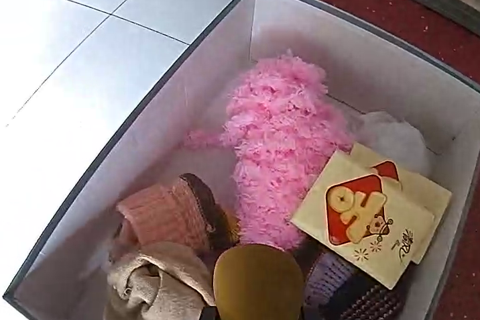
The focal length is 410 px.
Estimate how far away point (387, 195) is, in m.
0.234
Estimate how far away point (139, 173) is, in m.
0.282
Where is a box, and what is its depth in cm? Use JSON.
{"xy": [466, 181], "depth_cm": 24.6}
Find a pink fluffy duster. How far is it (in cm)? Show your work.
Pixel: (277, 150)
Opposite edges: (235, 163), (351, 137)
Span in the image = sqrt((351 - 235)^2 + (163 - 137)^2) = 119 px
Actual span: about 8.0 cm
Depth = focal length * actual span / span in the image = 410 * 8.0 / 119 = 27.6 cm
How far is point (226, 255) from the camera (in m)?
0.114
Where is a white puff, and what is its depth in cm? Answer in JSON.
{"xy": [391, 137], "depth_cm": 29.0}
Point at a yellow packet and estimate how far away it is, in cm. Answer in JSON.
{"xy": [371, 217], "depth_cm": 23.3}
